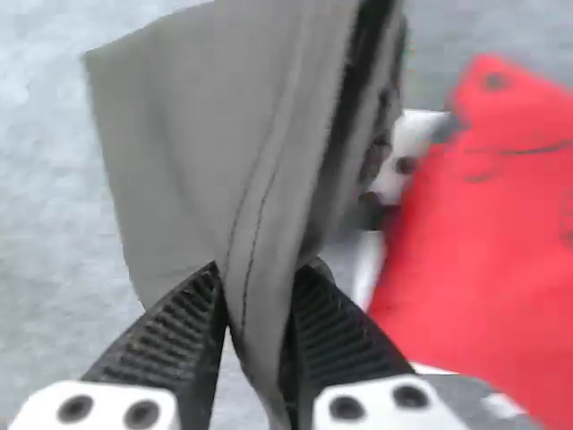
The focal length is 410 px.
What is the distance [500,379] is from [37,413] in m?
0.205

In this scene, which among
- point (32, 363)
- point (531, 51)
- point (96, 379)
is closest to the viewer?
point (96, 379)

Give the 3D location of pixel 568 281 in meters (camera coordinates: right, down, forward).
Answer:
(0.136, 0.034, 0.193)

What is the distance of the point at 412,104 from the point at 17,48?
222 millimetres

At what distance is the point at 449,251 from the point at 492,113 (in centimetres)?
6.7

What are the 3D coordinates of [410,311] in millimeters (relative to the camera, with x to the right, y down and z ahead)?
(62, 49, 197)

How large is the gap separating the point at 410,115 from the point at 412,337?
11.3cm

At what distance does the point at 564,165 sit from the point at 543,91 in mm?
36

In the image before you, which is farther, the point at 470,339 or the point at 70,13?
the point at 70,13

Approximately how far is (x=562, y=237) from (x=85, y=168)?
255 millimetres

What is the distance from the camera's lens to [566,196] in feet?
0.633

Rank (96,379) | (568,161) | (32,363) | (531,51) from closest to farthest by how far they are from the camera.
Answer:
(96,379) → (568,161) → (531,51) → (32,363)

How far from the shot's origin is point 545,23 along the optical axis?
0.699ft

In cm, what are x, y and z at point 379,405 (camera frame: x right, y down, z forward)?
(1.7, 3.5, 7.3)

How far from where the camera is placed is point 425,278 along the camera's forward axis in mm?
195

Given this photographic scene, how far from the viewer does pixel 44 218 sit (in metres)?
0.246

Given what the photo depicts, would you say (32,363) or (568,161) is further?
(32,363)

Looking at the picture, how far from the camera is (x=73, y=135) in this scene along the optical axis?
0.771 ft

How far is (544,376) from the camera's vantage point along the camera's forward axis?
0.199m

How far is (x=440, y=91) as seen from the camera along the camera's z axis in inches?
8.74

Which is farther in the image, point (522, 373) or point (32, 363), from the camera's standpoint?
point (32, 363)

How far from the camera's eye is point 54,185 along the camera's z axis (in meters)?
0.242

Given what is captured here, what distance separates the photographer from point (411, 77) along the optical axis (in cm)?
22.1
